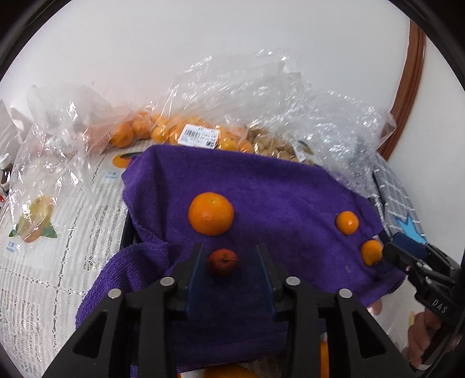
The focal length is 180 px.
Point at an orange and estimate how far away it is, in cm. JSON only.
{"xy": [210, 211], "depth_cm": 14.9}
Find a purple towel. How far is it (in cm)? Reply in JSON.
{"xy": [288, 205], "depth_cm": 22.4}
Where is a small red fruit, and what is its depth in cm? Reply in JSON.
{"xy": [223, 260], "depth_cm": 12.9}
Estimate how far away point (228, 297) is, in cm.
12.5
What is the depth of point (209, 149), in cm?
21.2
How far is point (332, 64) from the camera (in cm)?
28.8
